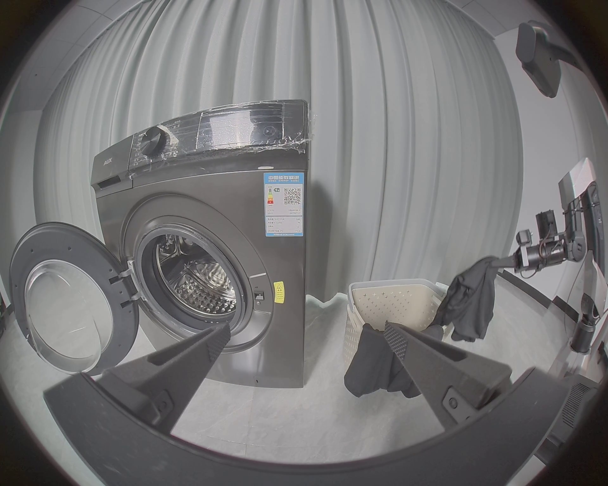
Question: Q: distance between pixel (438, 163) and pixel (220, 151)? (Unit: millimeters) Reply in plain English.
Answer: From pixel (438, 163) to pixel (220, 151) it is 1108 millimeters.

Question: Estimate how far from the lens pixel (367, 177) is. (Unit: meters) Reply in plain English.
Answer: The z-distance from the camera to pixel (367, 177) is 0.798 meters.

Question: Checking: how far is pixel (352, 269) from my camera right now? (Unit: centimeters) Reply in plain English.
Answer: Pixel (352, 269) sits 99.3 centimeters from the camera.

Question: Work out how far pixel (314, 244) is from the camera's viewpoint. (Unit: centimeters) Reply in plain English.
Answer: The camera is separated from pixel (314, 244) by 91.1 centimeters.

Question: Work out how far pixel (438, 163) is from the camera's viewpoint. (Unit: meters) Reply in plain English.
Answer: Relative to the camera, pixel (438, 163) sits at a depth of 0.743 meters.

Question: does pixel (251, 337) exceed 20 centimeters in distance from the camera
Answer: yes

